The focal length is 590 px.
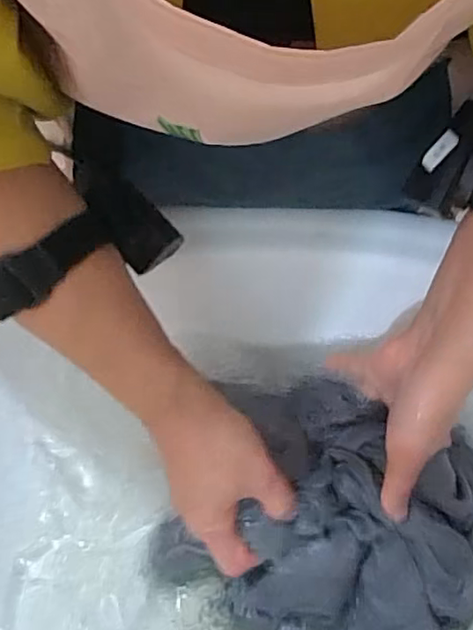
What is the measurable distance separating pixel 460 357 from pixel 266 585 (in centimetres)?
20.5

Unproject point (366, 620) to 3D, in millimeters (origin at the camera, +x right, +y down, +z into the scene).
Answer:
(87, 199, 394)

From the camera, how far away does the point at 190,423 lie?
33.6 centimetres

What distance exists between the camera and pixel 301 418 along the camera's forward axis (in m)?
0.439

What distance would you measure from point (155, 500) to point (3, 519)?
10.2 cm

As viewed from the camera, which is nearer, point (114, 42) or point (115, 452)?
point (114, 42)

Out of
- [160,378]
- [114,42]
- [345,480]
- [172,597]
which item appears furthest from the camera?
[172,597]

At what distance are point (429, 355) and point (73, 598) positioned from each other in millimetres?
298

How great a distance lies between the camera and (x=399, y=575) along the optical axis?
15.26 inches

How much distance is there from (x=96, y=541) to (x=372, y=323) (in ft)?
0.839

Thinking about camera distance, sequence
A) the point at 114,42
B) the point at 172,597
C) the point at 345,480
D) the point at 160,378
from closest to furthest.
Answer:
the point at 114,42, the point at 160,378, the point at 345,480, the point at 172,597

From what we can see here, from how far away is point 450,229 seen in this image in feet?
1.328

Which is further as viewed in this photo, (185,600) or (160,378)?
(185,600)

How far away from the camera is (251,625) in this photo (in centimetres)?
40.7

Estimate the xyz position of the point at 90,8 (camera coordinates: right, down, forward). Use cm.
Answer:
(-4.7, -10.1, 19.7)

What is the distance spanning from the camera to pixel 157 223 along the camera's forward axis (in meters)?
0.371

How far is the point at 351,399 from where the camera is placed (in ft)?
1.430

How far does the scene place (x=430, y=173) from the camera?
0.342 meters

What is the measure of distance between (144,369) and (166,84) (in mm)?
160

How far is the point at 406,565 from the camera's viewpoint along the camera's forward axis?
1.266ft

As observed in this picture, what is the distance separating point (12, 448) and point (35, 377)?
0.051 m

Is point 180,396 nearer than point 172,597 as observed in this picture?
Yes

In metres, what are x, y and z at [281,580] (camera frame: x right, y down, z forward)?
(0.032, 0.176, 0.407)
